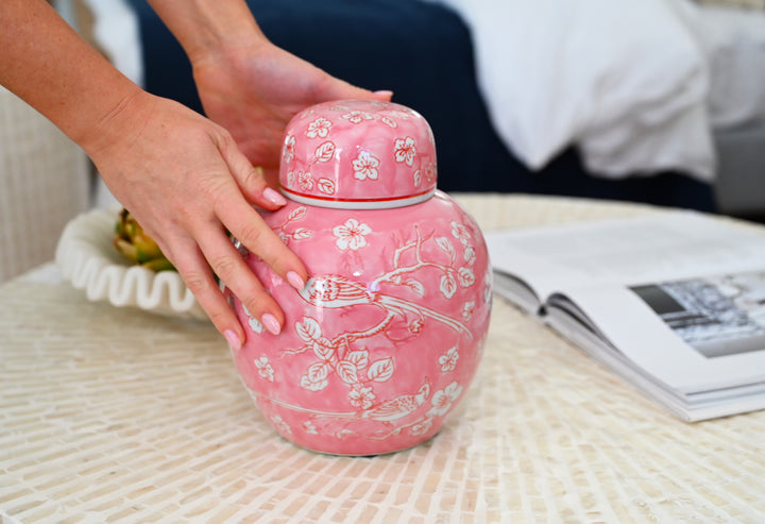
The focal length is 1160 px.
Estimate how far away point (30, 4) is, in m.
0.748
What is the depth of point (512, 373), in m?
0.965
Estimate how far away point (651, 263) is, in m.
1.118
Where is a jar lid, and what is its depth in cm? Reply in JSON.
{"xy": [358, 156], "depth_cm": 76.8}
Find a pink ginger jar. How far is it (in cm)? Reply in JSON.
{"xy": [367, 288], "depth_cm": 75.1}
